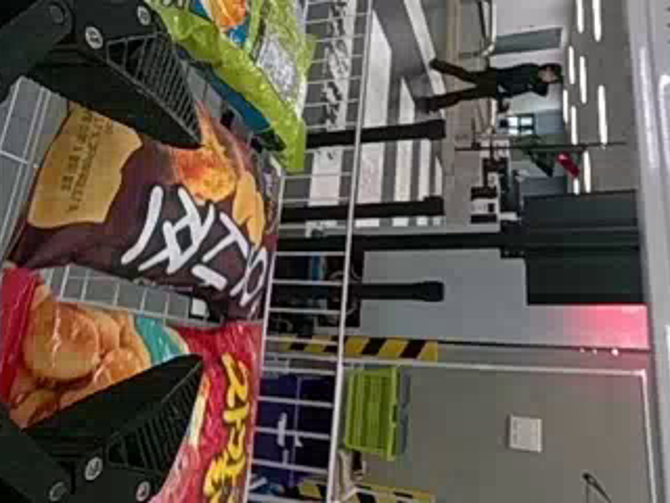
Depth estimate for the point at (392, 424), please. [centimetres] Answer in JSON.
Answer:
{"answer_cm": 170}
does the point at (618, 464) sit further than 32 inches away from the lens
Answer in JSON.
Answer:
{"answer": true}
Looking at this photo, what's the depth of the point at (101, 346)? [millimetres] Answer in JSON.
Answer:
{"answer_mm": 228}
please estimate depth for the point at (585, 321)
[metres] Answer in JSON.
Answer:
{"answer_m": 1.82}
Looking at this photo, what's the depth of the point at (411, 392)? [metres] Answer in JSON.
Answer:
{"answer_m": 2.02}
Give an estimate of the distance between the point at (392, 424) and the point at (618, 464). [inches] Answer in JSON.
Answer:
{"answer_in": 34}
